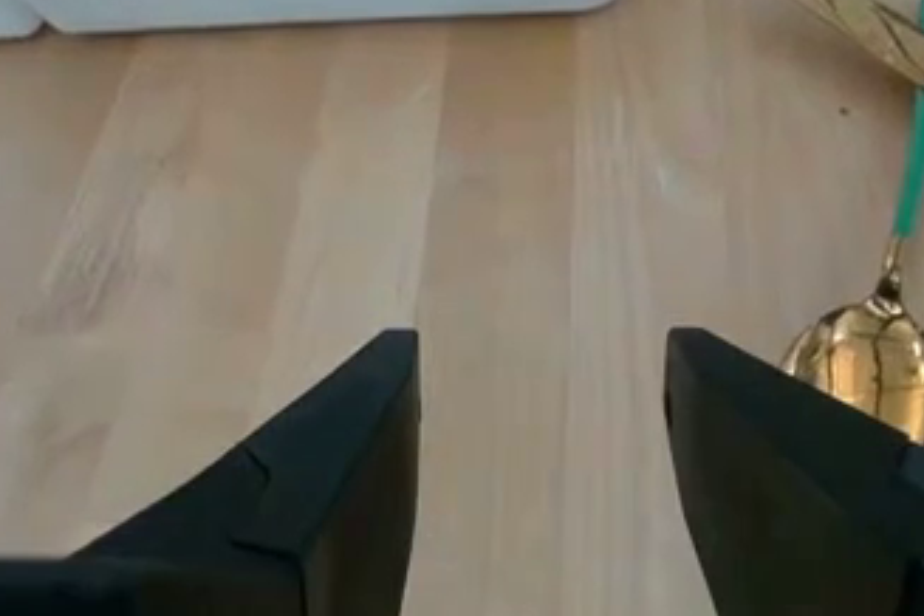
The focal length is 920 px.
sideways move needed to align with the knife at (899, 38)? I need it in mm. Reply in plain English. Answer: Measured sideways from the fingers, the position of the knife at (899, 38) is 123 millimeters to the right.
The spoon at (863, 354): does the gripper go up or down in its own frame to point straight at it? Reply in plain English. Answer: To aim directly at the spoon at (863, 354), the end effector must shift, in its own frame, down.
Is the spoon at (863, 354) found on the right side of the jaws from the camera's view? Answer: yes
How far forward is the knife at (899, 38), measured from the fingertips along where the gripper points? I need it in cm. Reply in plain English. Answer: Ignoring sideways offset, the knife at (899, 38) is ahead of the fingertips along the gripper's pointing direction by 18.6 centimeters.
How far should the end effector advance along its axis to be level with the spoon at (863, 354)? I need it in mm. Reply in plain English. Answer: The fingertips would draw even with the spoon at (863, 354) after a forward move of 102 millimeters.
